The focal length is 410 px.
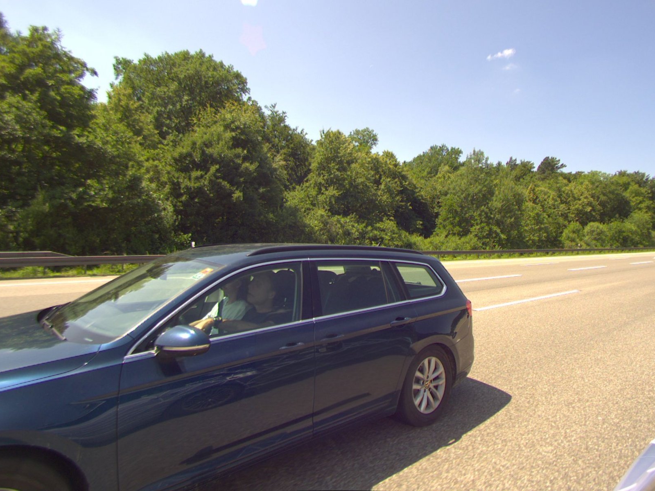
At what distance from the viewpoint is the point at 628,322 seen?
7472 millimetres

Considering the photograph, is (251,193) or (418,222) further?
(418,222)

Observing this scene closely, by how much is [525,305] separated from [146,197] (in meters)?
22.5

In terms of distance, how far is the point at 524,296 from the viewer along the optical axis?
10.9 meters

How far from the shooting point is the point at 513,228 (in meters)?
47.9

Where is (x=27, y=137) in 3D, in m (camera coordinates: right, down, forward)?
(-13.64, -4.74, 18.77)

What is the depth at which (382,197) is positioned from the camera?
36834mm

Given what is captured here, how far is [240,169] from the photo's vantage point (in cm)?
2586

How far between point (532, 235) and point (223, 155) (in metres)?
43.8

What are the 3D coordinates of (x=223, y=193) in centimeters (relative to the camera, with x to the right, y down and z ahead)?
(-616, -299, 2435)

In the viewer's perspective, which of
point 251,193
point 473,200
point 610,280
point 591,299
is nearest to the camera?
point 591,299

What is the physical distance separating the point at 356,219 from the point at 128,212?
17.6 m

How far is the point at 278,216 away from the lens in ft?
94.6

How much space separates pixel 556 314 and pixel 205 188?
20006 mm

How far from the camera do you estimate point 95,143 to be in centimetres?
2043

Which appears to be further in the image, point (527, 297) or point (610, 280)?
point (610, 280)

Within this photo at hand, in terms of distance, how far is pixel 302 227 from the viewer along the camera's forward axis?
1157 inches

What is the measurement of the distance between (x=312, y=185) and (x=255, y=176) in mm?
5901

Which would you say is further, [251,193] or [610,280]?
[251,193]

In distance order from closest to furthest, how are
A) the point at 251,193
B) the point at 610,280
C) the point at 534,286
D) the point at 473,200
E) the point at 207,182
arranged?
the point at 534,286
the point at 610,280
the point at 207,182
the point at 251,193
the point at 473,200

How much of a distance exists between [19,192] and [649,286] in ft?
88.1

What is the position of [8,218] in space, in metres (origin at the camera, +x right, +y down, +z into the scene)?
(-16.41, -1.33, 21.33)

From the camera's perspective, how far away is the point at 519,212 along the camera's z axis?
47046 millimetres
